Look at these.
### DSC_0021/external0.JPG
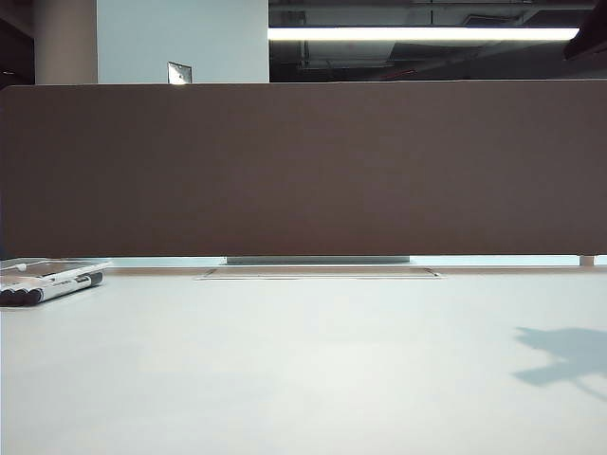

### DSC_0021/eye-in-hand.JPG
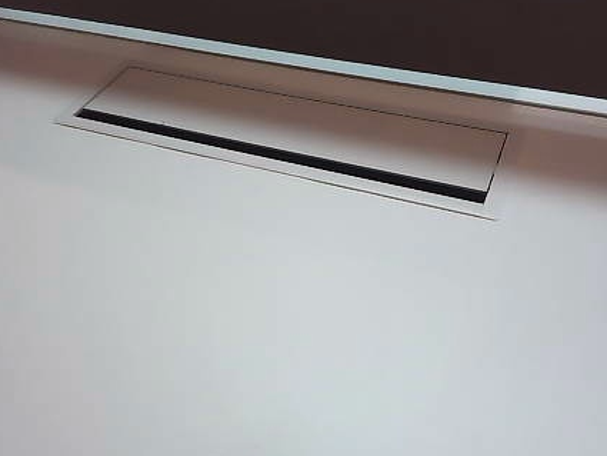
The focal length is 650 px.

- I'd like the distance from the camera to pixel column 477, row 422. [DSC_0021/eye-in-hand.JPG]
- around 0.349 meters
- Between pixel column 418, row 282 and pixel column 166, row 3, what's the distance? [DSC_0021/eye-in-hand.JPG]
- around 0.381 meters
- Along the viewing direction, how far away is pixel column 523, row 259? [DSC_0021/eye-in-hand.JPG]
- around 0.434 meters
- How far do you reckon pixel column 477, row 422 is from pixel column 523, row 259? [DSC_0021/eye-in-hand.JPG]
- around 0.130 meters
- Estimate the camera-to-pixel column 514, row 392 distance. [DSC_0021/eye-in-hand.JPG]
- around 0.361 meters
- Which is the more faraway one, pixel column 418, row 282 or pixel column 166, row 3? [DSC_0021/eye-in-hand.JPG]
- pixel column 166, row 3
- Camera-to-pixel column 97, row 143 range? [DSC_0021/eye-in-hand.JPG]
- around 0.561 meters
